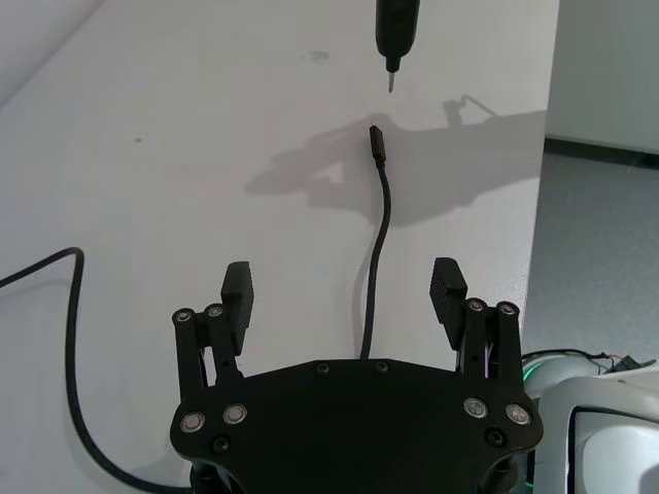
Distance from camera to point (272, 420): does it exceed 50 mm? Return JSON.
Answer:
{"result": true}
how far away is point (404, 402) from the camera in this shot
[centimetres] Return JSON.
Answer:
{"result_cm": 11}
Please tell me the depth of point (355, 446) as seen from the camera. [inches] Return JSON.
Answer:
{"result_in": 4}
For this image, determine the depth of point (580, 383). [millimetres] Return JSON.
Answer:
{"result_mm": 556}
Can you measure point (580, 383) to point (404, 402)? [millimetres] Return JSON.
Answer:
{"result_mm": 574}
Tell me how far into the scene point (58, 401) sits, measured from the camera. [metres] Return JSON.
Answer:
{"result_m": 0.28}
